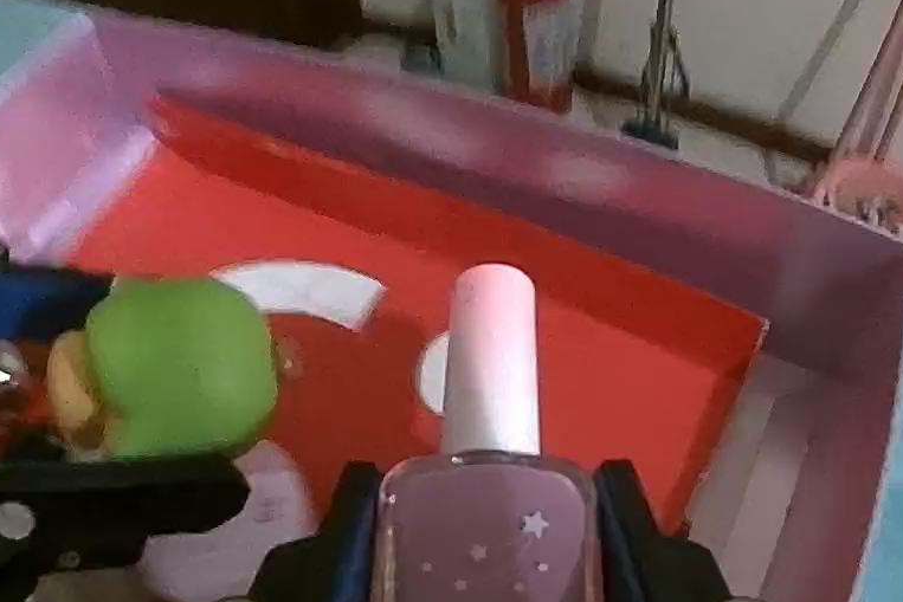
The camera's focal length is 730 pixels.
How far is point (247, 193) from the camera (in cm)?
27.4
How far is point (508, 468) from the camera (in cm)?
11.0
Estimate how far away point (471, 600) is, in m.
0.10
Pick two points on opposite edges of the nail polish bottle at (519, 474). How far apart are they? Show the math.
Actual span ≈ 3.2 cm
Opposite edges: (389, 473), (592, 476)
Apparent span = √((592 − 389)² + (476 − 473)²) = 203 px
